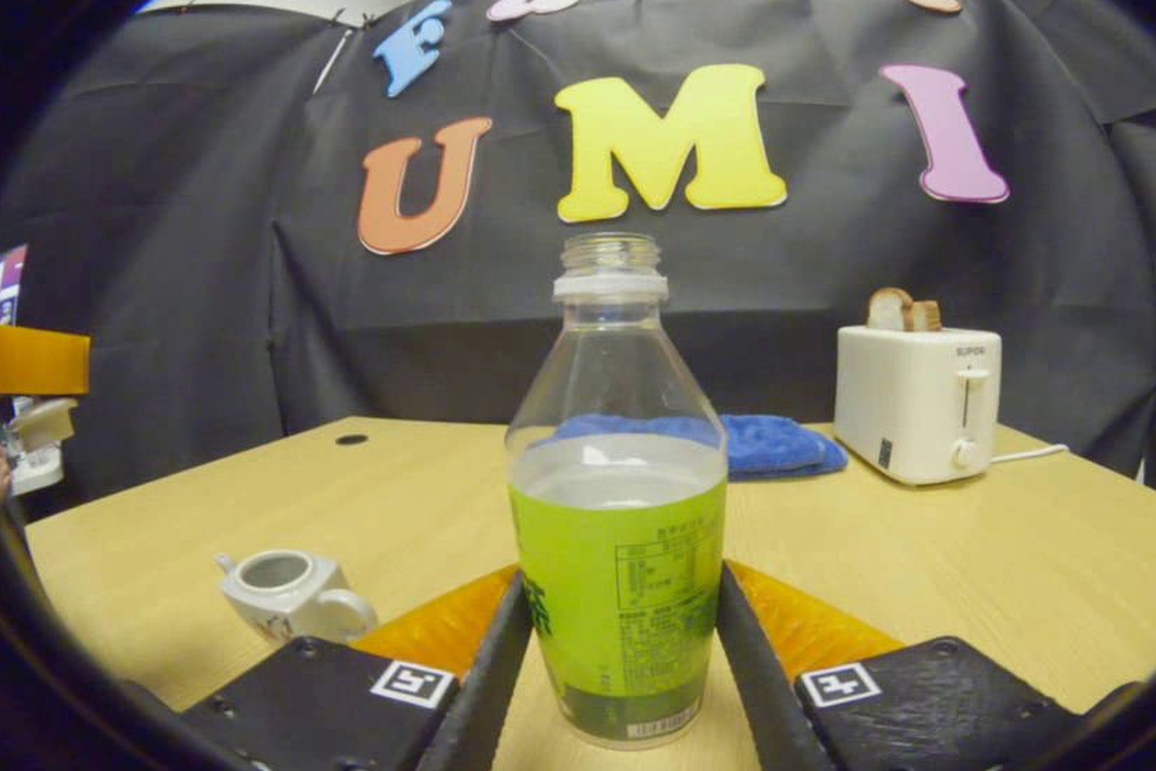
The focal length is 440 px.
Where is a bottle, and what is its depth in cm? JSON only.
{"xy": [615, 433], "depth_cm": 10.4}
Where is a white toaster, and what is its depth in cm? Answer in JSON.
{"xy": [918, 377], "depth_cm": 33.9}
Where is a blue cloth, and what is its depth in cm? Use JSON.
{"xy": [775, 447], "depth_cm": 44.7}
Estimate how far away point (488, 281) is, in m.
0.712
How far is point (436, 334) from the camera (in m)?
0.744
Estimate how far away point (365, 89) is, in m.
0.805
